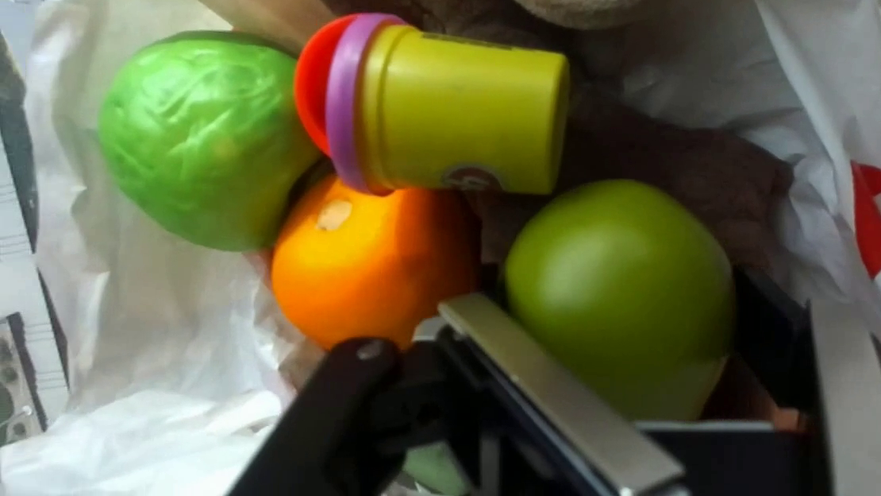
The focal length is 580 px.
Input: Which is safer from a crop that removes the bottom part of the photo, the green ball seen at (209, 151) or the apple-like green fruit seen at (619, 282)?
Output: the green ball
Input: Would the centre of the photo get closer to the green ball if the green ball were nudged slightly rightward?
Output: yes
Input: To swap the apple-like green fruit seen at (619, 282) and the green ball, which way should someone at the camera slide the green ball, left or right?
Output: right
